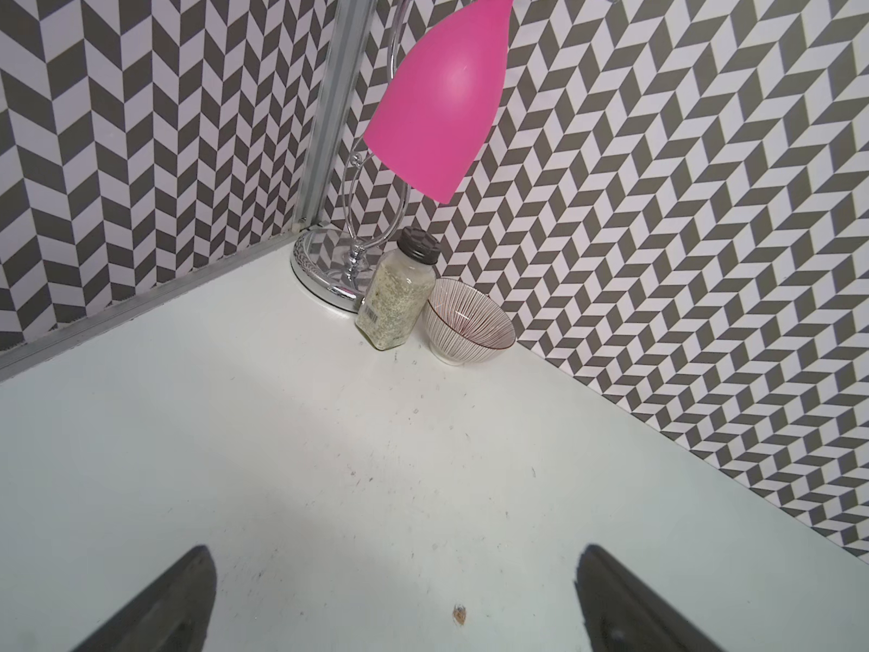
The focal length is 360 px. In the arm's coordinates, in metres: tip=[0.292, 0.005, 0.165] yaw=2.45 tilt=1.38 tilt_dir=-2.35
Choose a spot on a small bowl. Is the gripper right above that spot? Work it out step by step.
Small bowl: at (465, 306)
Spot straight below the gripper: below the image
Gap right in the image ≈ 0.147 m
Gap up in the image ≈ 0.349 m
Image right, in the arm's axes = (cos(yaw), sin(yaw)) = (cos(2.45), sin(2.45)) = (-0.770, 0.638)
Image up, in the arm's axes = (-sin(yaw), cos(yaw)) = (-0.638, -0.770)
Move = gap right × image right + gap up × image up = 0.147 × (-0.770, 0.638) + 0.349 × (-0.638, -0.770) = (-0.336, -0.175) m
Target = tip + move = (0.292, 0.005) + (-0.336, -0.175) = (-0.044, -0.170) m
Distance to move = √((-0.336)² + (-0.175)²) = 0.379 m
Lined up (within 0.02 m)? 0.379 ≥ 0.02, so no
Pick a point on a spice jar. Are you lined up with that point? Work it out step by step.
Spice jar: at (403, 277)
Spot straight below the gripper: below the image
Gap right in the image ≈ 0.042 m
Gap up in the image ≈ 0.274 m
Image right, in the arm's axes = (cos(yaw), sin(yaw)) = (cos(2.45), sin(2.45)) = (-0.770, 0.638)
Image up, in the arm's axes = (-sin(yaw), cos(yaw)) = (-0.638, -0.770)
Move = gap right × image right + gap up × image up = 0.042 × (-0.770, 0.638) + 0.274 × (-0.638, -0.770) = (-0.207, -0.184) m
Target = tip + move = (0.292, 0.005) + (-0.207, -0.184) = (0.085, -0.179) m
Distance to move = √((-0.207)² + (-0.184)²) = 0.277 m
Lined up (within 0.02 m)? 0.277 ≥ 0.02, so no
